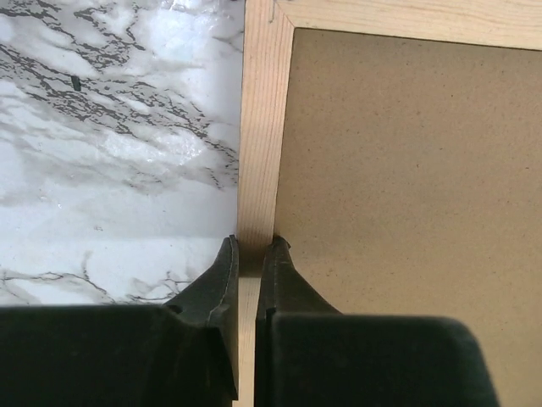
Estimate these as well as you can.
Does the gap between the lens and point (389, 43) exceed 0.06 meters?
yes
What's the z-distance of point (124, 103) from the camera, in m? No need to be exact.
0.13
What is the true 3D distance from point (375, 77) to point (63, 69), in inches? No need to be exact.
4
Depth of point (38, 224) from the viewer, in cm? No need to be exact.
15
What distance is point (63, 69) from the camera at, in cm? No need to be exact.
12
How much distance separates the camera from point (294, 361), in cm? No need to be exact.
3
